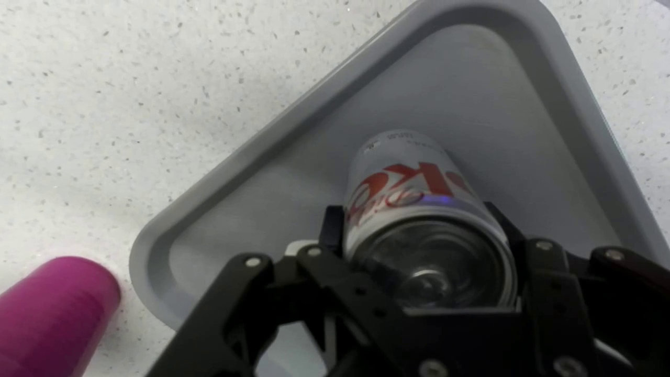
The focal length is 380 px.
camera to the spot at pixel (589, 43) distance pls
Reply in plain English. Answer: The camera is 226 mm from the spot at pixel (589, 43).
For this image, is the camera closer to the spot at pixel (119, 227) or not, when compared with the spot at pixel (573, 305)? Return a boolean. Answer: false
How far is the spot at pixel (419, 286) to the spot at pixel (119, 227)? Reply in plain English. Answer: Best guess: 221 mm.
Which is farther from the spot the photo was taken from, the spot at pixel (28, 322) or the spot at pixel (419, 286)? Reply in plain English. Answer: The spot at pixel (28, 322) lies farther out.
please estimate depth for the spot at pixel (363, 210)
Reply in plain English. Answer: The depth is 141 mm.
What is the direct line distance between the spot at pixel (363, 210) and the spot at pixel (648, 207)? Reply in plain English. Answer: Estimated: 239 mm.
Estimate how far from the lens the spot at pixel (648, 207) is. Reply in plain English. Answer: 264 mm.
